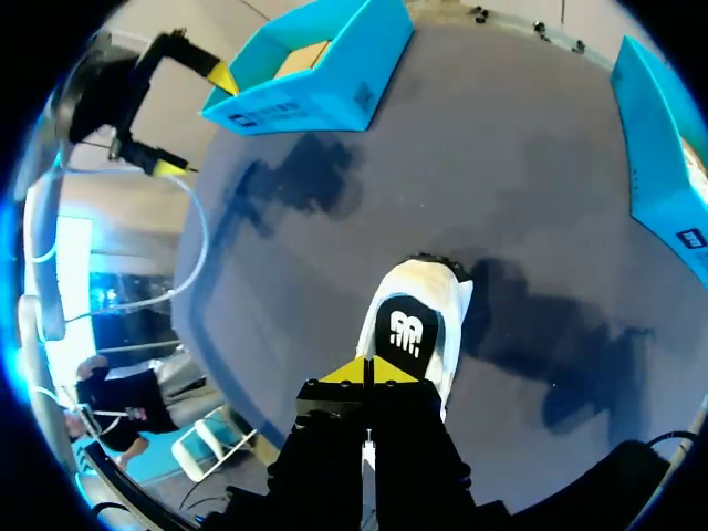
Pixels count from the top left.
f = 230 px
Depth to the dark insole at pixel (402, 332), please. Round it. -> That's 8 in.
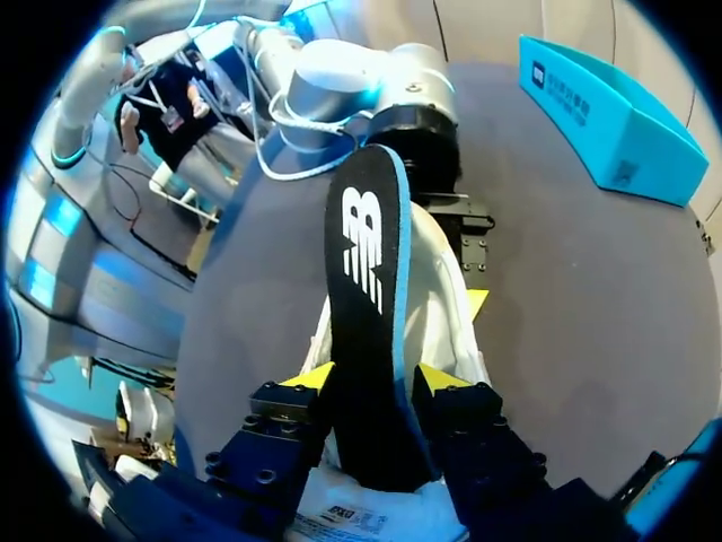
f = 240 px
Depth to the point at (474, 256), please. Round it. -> That's 7 in.
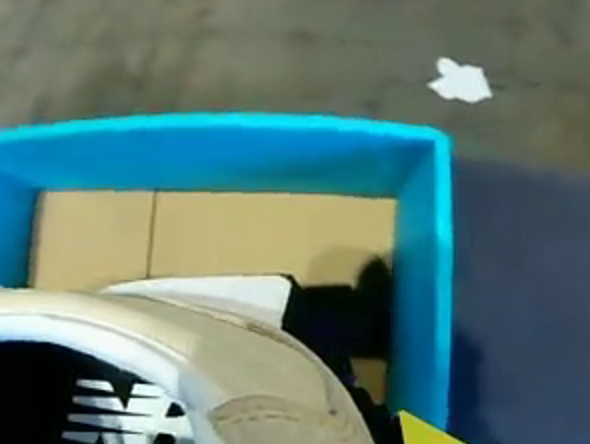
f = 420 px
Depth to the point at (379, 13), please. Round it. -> That's 51 in.
